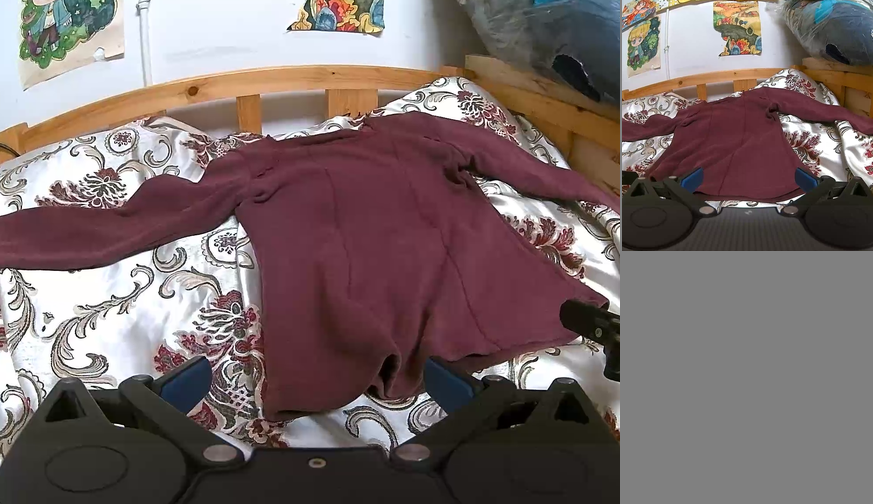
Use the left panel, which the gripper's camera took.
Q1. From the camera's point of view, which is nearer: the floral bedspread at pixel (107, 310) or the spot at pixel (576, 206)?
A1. The closer one is the floral bedspread at pixel (107, 310).

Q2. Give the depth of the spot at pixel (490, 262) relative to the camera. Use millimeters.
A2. The spot at pixel (490, 262) sits about 329 millimeters away.

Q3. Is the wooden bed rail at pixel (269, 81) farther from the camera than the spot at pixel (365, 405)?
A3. yes

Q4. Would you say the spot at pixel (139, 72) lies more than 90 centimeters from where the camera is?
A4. no

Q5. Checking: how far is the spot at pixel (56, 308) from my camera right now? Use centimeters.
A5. Looks like 25.2 centimeters.

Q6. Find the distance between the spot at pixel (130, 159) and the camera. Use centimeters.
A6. It's about 46.8 centimeters away.

